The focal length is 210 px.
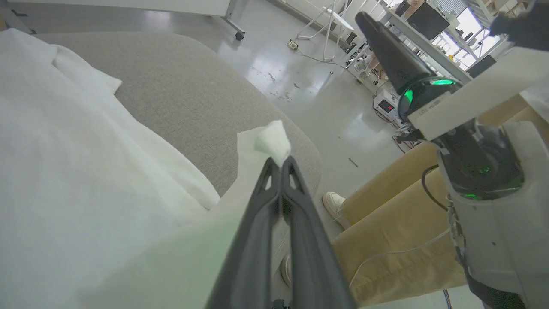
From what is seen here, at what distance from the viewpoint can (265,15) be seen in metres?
2.287

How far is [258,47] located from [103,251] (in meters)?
1.669

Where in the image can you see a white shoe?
(334, 204)

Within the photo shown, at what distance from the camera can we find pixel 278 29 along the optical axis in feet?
7.171

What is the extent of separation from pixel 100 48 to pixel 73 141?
21.2 cm

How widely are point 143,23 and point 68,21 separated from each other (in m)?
0.328

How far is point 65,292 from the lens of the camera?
15.5 cm

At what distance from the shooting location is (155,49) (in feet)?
1.361

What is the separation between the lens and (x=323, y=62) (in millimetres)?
2190

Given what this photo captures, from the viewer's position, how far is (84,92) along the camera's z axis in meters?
0.257

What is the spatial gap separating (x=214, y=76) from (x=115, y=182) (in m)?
0.305

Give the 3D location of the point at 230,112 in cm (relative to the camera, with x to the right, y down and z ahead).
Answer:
(-8.0, -6.7, 40.4)

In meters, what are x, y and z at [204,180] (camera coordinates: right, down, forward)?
(-0.090, 0.044, 0.278)

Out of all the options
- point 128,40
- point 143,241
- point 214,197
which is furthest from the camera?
point 128,40

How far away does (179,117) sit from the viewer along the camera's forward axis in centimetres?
32.5

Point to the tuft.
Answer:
[272,142]

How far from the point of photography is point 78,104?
0.241 metres

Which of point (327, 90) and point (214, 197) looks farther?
point (327, 90)

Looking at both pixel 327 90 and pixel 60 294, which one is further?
pixel 327 90
